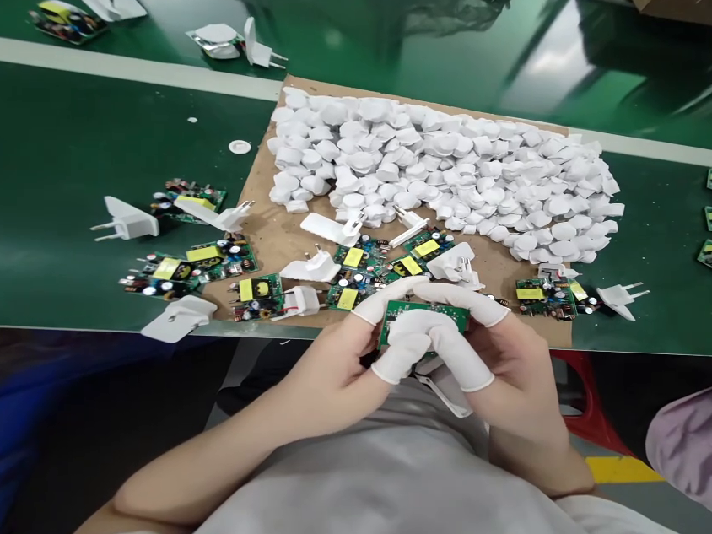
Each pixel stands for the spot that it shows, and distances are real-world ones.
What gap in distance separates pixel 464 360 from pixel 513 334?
0.03m

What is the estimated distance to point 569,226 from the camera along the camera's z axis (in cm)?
24.1

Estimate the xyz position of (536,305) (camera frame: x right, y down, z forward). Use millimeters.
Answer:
(189, 54, 252)

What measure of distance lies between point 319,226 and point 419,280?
0.12 metres

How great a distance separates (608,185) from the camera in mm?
225

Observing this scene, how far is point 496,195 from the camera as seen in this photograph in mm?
239

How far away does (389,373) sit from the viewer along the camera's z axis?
0.499 ft

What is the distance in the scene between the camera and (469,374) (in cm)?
14.1

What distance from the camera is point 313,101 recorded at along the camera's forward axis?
0.902 ft

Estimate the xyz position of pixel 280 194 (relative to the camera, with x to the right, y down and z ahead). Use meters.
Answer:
(-0.071, -0.093, 0.265)

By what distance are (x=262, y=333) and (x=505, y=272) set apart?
10.39 inches

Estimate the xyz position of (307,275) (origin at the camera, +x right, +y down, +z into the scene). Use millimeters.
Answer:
(-41, 9, 241)

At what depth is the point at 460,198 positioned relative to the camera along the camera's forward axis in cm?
25.5

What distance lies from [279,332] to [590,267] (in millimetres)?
359

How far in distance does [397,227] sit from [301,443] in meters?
0.28

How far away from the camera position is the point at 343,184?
245mm

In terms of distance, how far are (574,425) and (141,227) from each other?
3.407 ft

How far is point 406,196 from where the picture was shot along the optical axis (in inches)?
10.31
